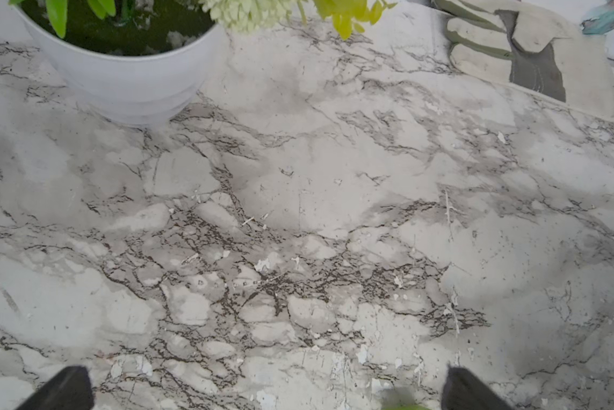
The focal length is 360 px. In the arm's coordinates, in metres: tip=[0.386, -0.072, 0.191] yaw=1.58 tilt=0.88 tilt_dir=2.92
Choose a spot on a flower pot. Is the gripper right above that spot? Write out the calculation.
Flower pot: pixel (125, 71)
Spot straight below the gripper: (195, 351)
Gap right in the image ≈ -0.056 m
Gap up in the image ≈ 0.134 m
Image right, in the arm's axes = (cos(yaw), sin(yaw)) = (cos(1.58), sin(1.58)) = (-0.009, 1.000)
Image up, in the arm's axes = (-sin(yaw), cos(yaw)) = (-1.000, -0.009)
Move = gap right × image right + gap up × image up = -0.056 × (-0.009, 1.000) + 0.134 × (-1.000, -0.009) = (-0.133, -0.057) m
Target = tip + move = (0.386, -0.072) + (-0.133, -0.057) = (0.253, -0.129) m
Length of the move = √((-0.133)² + (-0.057)²) = 0.145 m
Lined up (within 0.02 m)? 0.145 ≥ 0.02, so no
